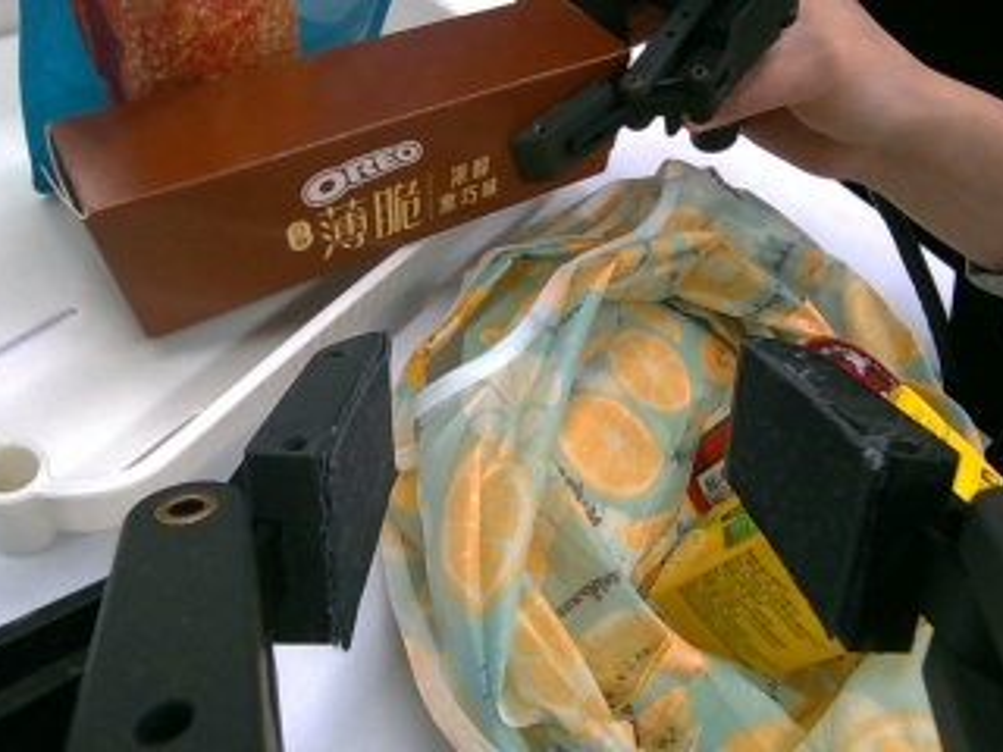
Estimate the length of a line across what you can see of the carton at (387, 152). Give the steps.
Physical size ≈ 15.4 cm
Endpoints: (91, 233), (551, 108)
Size in pixels = √((551 − 91)² + (233 − 108)²) = 477 px
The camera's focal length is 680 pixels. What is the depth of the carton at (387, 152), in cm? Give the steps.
Depth = focal length × physical size / size in pixels = 680 × 15.4 / 477 = 22.0 cm
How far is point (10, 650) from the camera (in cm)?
6.3
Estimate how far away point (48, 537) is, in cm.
18.1
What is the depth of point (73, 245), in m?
0.24
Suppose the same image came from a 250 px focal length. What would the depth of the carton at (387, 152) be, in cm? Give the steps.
Depth = focal length × physical size / size in pixels = 250 × 15.4 / 477 = 8.1 cm
